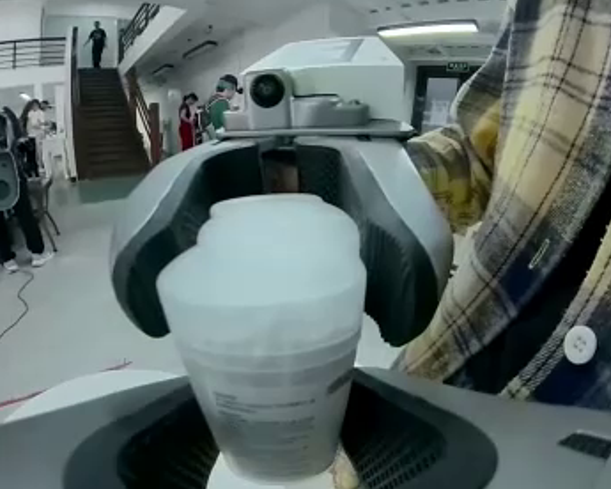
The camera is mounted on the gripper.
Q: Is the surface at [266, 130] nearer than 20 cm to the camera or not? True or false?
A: True.
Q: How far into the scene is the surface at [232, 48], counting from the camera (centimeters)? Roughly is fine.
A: 377
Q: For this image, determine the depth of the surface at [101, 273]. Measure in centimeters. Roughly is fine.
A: 176
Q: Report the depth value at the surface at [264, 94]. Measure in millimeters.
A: 129
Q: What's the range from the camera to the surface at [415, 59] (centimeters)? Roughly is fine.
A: 397
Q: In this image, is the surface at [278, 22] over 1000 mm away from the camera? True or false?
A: True.
